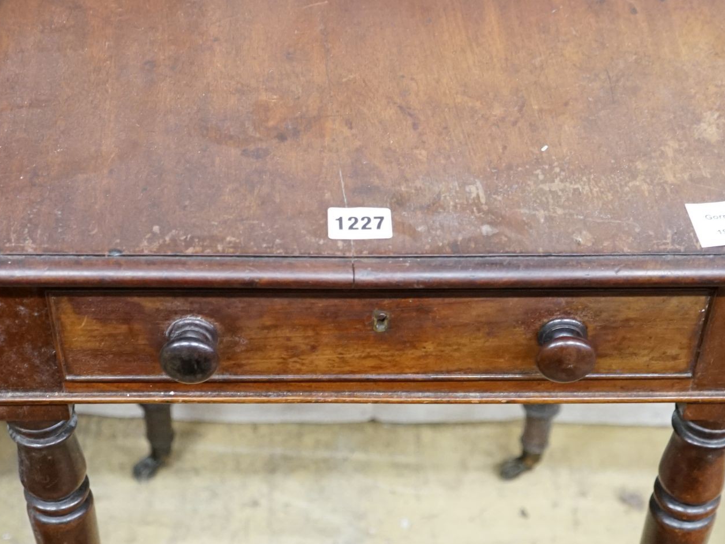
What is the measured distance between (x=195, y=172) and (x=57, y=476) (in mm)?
287

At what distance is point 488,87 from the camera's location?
1036 mm

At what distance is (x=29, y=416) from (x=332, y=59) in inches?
14.2

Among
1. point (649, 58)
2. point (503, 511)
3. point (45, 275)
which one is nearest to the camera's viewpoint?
point (45, 275)

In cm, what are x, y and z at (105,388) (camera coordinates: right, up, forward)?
(-19, -9, 100)

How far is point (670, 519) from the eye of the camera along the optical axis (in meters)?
1.09

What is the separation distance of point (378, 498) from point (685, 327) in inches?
35.8

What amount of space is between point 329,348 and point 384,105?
0.19 meters

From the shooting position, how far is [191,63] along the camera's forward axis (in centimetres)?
106

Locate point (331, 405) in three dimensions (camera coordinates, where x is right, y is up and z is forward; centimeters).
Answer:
(-4, -19, 194)

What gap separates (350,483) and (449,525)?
0.49ft

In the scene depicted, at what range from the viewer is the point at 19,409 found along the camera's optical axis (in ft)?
3.34

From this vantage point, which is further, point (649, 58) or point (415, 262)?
point (649, 58)

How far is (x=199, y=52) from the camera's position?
1066 millimetres

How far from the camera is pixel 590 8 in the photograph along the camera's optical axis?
111 cm

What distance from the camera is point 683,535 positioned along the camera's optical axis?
1.10 meters

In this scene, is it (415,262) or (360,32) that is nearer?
(415,262)

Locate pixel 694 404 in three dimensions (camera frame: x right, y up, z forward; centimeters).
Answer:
(25, -10, 102)

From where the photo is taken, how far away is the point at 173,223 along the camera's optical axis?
925 millimetres

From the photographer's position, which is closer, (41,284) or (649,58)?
(41,284)

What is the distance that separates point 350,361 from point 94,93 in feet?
0.92

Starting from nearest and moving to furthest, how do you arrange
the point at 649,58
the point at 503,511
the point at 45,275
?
1. the point at 45,275
2. the point at 649,58
3. the point at 503,511

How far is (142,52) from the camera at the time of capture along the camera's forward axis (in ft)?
3.50
